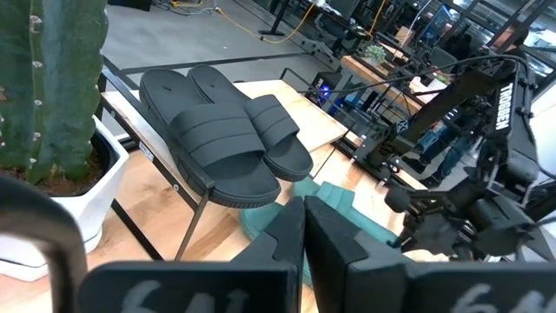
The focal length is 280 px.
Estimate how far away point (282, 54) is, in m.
4.155
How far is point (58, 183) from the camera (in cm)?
26.9
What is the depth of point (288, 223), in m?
0.079
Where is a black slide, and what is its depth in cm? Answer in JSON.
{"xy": [207, 131], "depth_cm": 29.5}
